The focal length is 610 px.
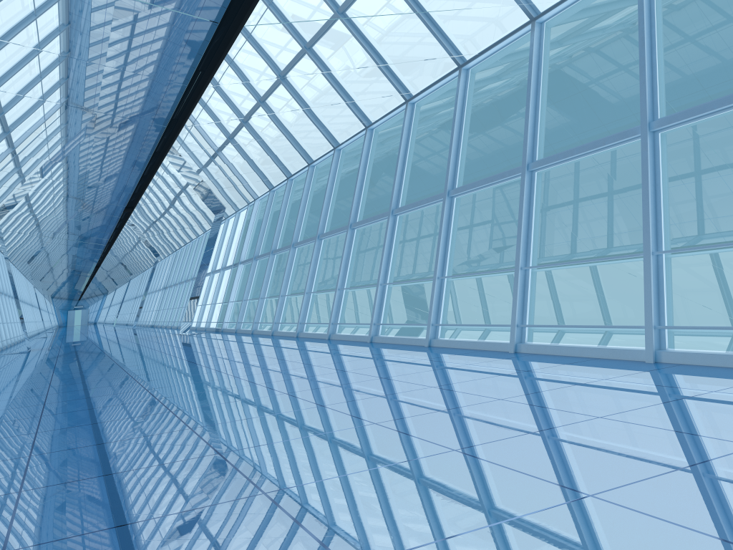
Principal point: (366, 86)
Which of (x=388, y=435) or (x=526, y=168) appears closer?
(x=388, y=435)

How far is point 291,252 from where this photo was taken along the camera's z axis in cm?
1653

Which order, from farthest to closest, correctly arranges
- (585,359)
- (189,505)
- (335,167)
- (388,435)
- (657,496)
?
(335,167) → (585,359) → (388,435) → (189,505) → (657,496)

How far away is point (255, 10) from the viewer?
19.8ft

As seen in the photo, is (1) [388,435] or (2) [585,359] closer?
(1) [388,435]

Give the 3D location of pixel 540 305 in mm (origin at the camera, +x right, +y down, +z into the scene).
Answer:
(12270, 15436, 42663)

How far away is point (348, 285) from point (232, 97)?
2524 centimetres

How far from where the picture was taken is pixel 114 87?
8225 mm

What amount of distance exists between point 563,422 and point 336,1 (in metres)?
4.28

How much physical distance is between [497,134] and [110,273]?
30.4 metres

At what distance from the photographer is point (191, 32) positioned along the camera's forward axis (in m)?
6.49

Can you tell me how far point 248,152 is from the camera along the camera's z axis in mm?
13199

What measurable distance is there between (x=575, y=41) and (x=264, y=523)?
2188 inches

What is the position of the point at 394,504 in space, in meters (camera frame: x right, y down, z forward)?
(0.11, 1.67, 2.42)

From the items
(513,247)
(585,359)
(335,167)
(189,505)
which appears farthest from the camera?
(513,247)

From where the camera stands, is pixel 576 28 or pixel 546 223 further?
pixel 576 28

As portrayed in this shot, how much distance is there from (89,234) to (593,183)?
3965 centimetres

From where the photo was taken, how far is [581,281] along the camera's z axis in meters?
45.5

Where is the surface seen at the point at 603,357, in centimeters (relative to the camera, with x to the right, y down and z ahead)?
(234, 268, 597)

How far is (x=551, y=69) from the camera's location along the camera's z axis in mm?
52435

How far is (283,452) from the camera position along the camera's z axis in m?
3.42

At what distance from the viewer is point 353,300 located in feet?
104

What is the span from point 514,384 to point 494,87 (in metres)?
45.3
